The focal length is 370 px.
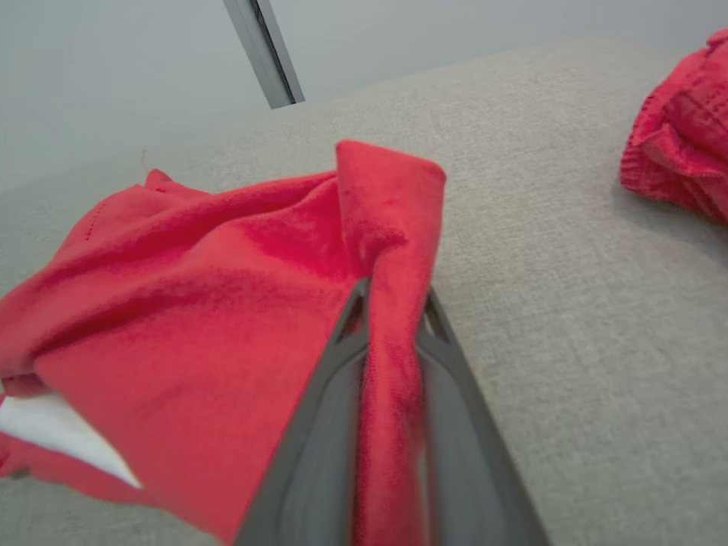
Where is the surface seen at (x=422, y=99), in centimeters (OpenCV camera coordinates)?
(4.9, -14.7, 30.9)

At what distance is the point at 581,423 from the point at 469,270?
0.251 ft

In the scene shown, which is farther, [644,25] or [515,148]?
[644,25]

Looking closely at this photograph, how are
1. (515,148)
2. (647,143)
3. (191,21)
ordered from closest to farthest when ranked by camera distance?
(647,143) → (515,148) → (191,21)

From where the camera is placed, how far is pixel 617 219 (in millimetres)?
168

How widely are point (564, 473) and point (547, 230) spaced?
10.8 centimetres

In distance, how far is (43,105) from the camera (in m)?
0.658

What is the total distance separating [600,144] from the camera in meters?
0.209

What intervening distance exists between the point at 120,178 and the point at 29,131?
53.8 centimetres

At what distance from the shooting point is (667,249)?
0.150 metres

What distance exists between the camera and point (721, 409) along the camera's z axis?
107 mm

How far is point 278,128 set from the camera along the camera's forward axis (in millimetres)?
337

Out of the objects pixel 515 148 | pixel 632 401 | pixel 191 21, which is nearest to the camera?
pixel 632 401

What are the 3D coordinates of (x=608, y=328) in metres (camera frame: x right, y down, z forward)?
(0.095, 0.022, 0.136)

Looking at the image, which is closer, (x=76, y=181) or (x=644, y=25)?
(x=76, y=181)

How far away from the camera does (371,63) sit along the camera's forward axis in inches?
25.16

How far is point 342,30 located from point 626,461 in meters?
0.683

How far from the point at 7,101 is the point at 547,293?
0.890 meters

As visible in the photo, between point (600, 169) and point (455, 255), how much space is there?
0.102m

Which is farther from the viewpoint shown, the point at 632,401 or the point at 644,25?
the point at 644,25

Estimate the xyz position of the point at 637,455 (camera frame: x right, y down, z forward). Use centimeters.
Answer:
(8.7, 5.8, 10.9)

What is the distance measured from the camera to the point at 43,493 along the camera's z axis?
0.155 m

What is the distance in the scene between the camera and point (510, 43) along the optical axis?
0.612m
